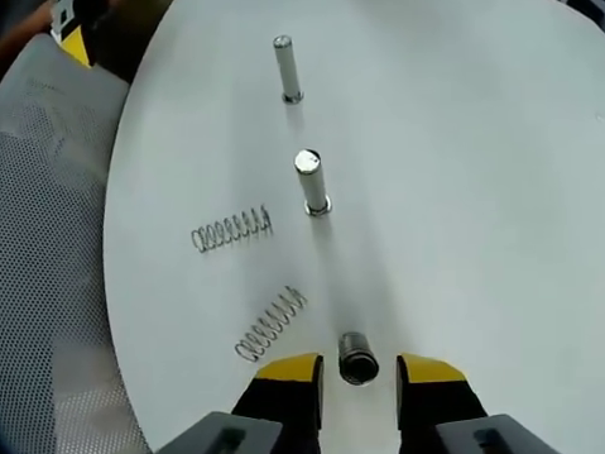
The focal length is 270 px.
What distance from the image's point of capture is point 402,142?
17.4 centimetres

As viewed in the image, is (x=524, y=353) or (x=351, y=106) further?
(x=351, y=106)

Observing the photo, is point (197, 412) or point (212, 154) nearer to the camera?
point (197, 412)

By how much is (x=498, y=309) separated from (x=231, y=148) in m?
0.219

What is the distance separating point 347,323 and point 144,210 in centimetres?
17.5

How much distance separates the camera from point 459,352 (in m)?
0.131

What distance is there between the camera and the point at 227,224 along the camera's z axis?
0.572ft

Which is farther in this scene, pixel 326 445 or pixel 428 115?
pixel 428 115

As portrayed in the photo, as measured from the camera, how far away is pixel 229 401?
143 millimetres

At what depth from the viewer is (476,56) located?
0.640 feet

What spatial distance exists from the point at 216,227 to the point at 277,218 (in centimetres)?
4.3

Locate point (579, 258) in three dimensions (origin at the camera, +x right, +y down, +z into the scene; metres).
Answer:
(0.222, 0.023, 0.128)

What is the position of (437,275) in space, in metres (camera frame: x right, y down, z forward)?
(0.082, 0.029, 0.146)

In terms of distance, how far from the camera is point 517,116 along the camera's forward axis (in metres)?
0.170

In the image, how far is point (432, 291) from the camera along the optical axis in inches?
5.68

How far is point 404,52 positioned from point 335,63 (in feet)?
0.229

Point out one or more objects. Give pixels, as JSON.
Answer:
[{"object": "pin", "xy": [359, 357]}]

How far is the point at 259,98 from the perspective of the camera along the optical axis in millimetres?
202
